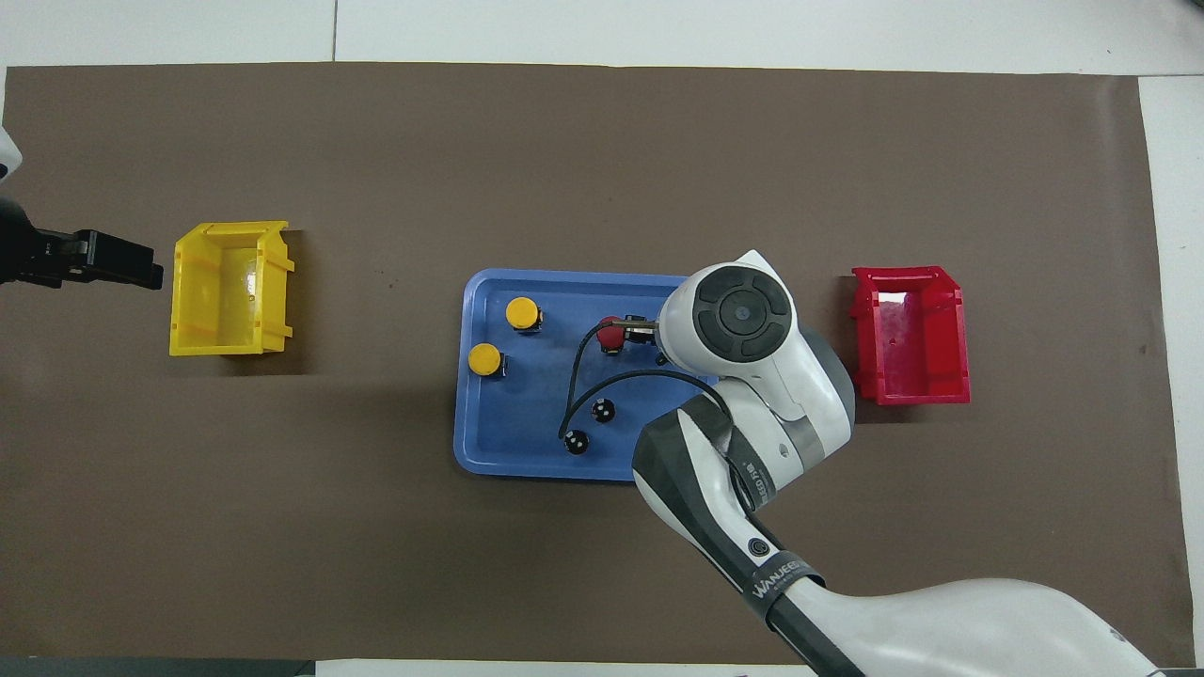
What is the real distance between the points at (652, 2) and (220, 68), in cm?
61.8
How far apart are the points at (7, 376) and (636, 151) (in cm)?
88.5
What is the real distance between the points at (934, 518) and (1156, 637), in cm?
30.4
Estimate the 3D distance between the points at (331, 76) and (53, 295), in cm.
48.0
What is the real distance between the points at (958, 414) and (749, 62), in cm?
55.5
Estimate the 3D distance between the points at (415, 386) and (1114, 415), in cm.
91.9
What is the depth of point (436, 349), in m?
0.85
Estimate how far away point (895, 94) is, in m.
0.89
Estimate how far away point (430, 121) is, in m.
0.89
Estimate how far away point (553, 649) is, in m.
0.81
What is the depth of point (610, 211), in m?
0.88
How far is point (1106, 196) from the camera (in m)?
0.88
